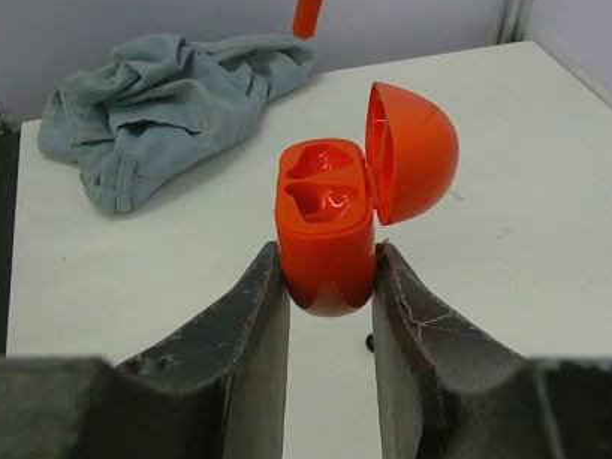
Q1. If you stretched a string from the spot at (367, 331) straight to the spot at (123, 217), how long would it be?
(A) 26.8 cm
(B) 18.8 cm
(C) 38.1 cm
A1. A

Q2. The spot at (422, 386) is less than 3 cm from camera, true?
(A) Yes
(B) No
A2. B

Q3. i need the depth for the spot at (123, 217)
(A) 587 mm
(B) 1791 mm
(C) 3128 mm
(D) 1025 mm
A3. A

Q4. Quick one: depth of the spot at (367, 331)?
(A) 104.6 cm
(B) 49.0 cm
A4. B

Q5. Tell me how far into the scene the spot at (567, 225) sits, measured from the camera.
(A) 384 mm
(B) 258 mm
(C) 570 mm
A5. C

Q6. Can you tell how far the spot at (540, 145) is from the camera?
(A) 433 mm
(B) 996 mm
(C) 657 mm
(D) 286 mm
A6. C

